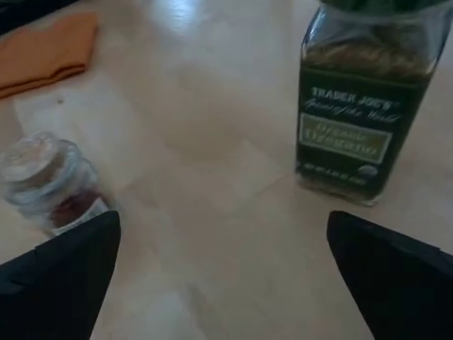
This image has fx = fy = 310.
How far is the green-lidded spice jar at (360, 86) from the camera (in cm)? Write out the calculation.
Actual span ~ 4.2 cm
Opposite edges: (300, 65), (418, 107)
Apparent span = sqrt((418 - 300)**2 + (107 - 65)**2) = 125 px
Distance from the camera = focal length * actual span / apparent span = 310 * 4.2 / 125 = 10.4 cm
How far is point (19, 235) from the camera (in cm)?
19.3
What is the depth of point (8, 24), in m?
0.409
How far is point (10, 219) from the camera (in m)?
0.204
